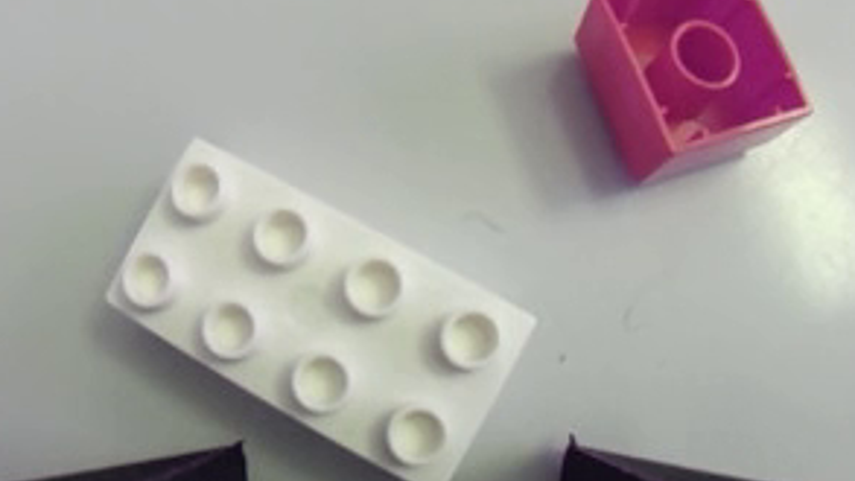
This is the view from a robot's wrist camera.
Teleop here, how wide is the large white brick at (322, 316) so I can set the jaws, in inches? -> 1.2 inches.
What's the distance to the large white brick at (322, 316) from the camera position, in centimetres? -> 10.0 centimetres.
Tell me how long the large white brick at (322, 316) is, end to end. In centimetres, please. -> 6.2 centimetres.
